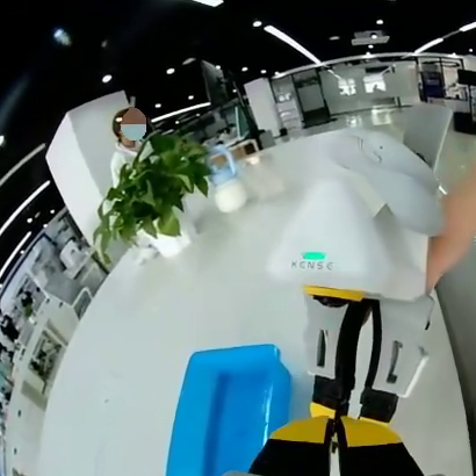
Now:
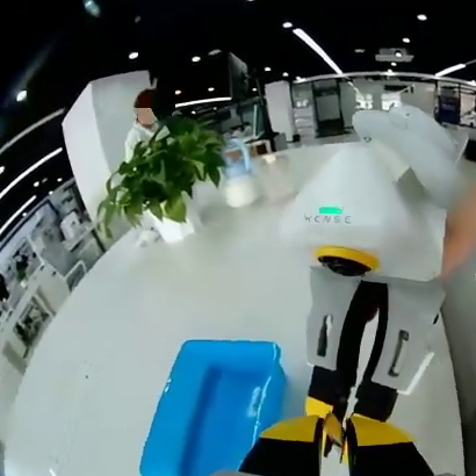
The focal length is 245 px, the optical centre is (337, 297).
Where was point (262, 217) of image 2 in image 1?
[255, 219]
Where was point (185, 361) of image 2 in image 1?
[194, 373]
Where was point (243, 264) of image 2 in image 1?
[240, 268]
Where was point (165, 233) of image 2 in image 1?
[162, 249]
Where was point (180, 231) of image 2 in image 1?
[177, 244]
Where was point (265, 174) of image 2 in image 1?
[251, 176]
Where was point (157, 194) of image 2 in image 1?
[148, 213]
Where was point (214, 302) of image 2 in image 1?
[217, 310]
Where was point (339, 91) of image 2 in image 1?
[320, 80]
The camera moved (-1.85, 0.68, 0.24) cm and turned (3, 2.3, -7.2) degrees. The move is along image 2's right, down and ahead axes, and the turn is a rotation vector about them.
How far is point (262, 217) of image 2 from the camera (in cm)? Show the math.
Match in image 1: (255, 219)
Lens distortion: too large to triangulate
Depth by eye ≈ 57.5 cm
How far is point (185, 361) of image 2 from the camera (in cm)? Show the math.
Match in image 1: (194, 373)
Lens distortion: too large to triangulate
Depth by eye ≈ 22.8 cm
